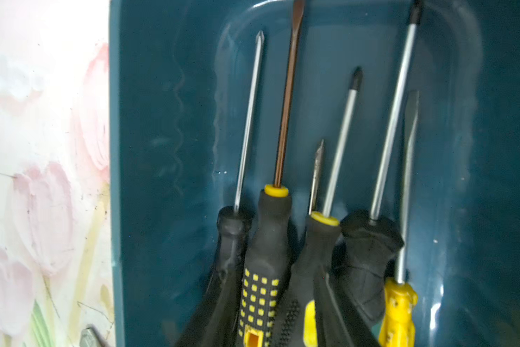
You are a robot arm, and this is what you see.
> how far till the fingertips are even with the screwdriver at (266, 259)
I'd say 2.5 centimeters.
